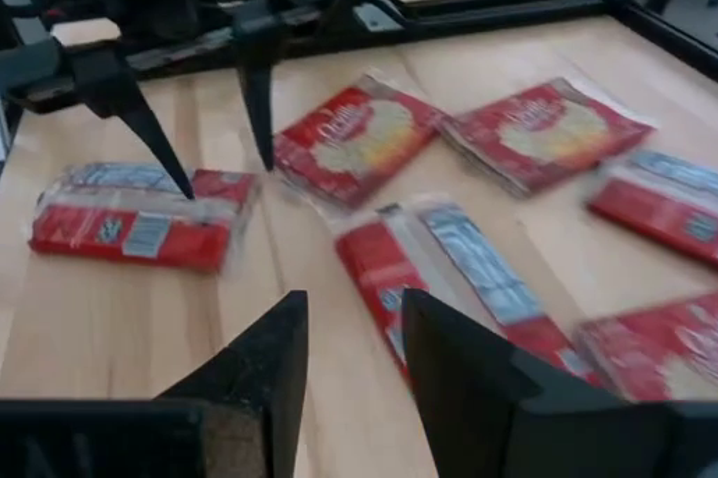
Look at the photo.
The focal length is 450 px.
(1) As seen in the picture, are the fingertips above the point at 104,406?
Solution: Yes.
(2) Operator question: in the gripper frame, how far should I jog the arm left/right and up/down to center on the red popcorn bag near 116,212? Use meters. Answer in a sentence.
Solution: Aligning the claw with the red popcorn bag near 116,212 in the gripper's frame takes 0.158 meters left and 0.053 meters down.
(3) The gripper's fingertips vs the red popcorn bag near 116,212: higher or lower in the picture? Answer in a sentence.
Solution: The gripper's fingertips are lower in the picture.
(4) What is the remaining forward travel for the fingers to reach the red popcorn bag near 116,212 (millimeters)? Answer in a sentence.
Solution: The fingertips would draw even with the red popcorn bag near 116,212 after a forward move of 232 millimeters.
